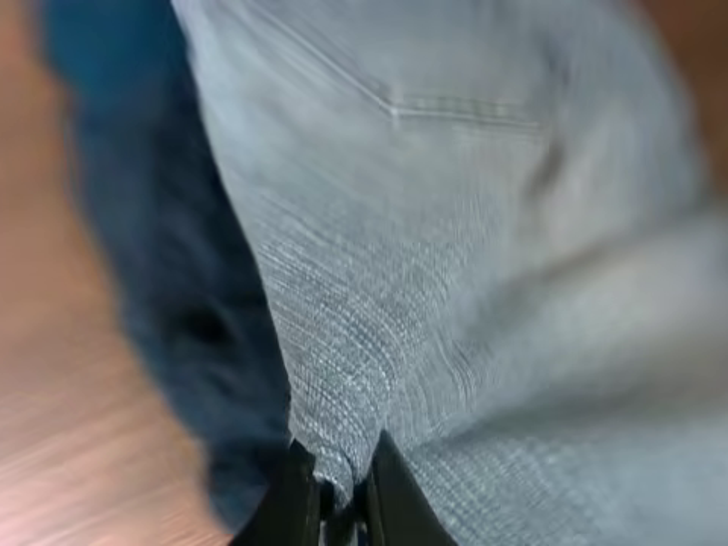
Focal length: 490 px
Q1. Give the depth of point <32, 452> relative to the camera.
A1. Around 0.221 metres.

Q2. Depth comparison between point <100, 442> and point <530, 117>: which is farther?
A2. Farther: point <530, 117>

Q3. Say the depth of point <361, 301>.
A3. 0.236 metres from the camera.

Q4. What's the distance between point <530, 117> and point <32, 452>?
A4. Around 0.300 metres.

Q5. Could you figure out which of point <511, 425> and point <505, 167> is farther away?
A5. Point <505, 167> is farther.

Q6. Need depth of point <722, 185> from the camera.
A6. Its depth is about 0.270 metres.

